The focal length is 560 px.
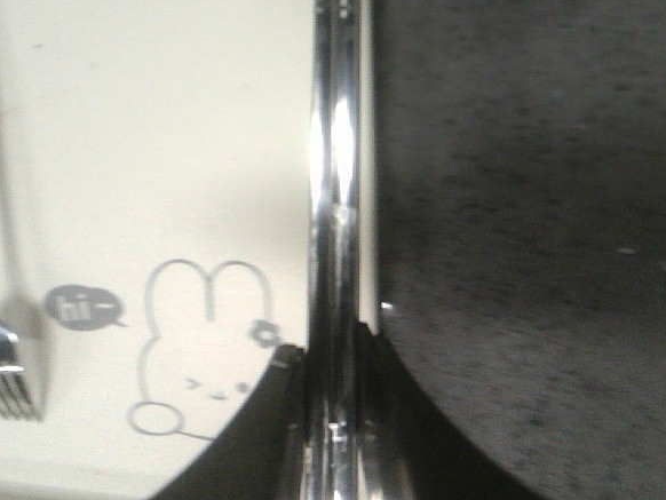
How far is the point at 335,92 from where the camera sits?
100 millimetres

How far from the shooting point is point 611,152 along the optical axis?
18.8 centimetres

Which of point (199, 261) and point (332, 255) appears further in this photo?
point (199, 261)

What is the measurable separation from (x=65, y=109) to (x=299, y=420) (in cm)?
16.6

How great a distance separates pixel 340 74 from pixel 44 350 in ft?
0.60

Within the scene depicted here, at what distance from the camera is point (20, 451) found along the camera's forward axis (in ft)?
0.76

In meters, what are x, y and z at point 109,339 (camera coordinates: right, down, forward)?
(-0.086, 0.034, 0.219)

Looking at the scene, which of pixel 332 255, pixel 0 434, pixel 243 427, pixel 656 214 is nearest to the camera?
pixel 243 427

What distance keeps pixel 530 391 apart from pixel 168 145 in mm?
157

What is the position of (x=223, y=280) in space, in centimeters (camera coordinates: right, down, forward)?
(-4.1, 1.1, 21.0)

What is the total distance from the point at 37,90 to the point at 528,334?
0.649 feet

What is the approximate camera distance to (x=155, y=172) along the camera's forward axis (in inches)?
8.09

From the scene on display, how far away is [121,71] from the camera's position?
0.659ft

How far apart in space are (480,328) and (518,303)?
0.02 m

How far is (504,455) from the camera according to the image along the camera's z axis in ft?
0.69

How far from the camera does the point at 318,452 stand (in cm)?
10.7

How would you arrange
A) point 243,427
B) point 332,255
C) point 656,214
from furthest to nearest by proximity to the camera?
point 656,214 → point 332,255 → point 243,427

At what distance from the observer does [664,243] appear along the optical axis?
0.624ft

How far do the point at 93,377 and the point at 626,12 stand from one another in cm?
22.9

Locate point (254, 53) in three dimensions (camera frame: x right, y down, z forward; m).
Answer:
(-0.027, -0.069, 0.194)

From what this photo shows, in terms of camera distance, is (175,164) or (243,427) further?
(175,164)

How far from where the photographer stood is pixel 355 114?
4.02 inches
